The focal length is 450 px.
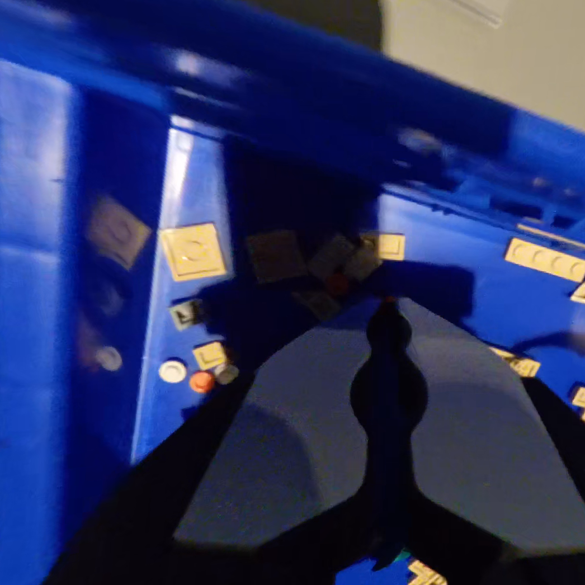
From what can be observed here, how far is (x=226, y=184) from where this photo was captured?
5.81 inches

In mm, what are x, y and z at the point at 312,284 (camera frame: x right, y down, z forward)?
(9, -2, 155)

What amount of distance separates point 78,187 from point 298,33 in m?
0.07

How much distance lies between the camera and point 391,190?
5.64 inches

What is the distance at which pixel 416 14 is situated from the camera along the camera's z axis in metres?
0.14

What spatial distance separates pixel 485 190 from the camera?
77 mm

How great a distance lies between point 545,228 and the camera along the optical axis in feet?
0.33

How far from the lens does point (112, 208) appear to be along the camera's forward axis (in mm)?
121

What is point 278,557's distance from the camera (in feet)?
0.20

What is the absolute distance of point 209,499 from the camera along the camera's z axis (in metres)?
0.07

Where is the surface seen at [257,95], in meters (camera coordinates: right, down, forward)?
(-0.003, -0.025, 0.062)

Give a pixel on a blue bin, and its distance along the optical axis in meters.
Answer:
(261,79), 0.052 meters
